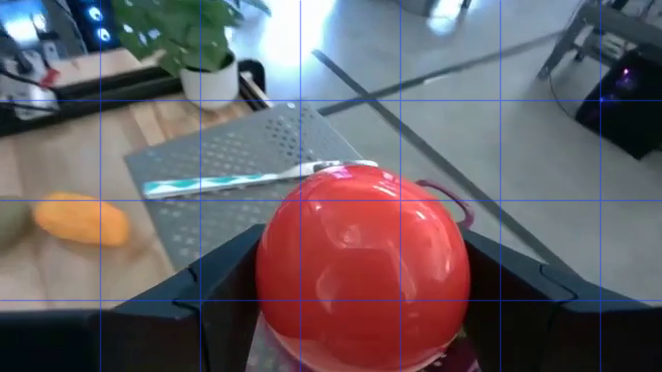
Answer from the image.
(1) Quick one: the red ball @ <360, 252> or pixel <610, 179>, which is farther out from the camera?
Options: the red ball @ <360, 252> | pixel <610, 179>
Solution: pixel <610, 179>
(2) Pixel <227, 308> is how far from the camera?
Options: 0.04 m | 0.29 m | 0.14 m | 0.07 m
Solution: 0.07 m
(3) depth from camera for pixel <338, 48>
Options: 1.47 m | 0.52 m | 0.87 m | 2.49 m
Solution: 2.49 m
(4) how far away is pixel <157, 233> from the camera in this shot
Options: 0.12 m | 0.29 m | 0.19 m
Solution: 0.29 m
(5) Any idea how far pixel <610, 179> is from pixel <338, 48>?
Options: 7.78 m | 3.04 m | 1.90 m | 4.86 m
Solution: 1.90 m
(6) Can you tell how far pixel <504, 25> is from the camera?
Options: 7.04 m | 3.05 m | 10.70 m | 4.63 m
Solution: 3.05 m
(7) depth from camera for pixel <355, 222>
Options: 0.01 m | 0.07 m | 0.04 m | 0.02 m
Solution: 0.07 m
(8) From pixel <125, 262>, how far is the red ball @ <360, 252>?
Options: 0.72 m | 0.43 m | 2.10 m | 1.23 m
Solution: 0.43 m
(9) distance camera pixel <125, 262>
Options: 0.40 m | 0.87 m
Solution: 0.40 m
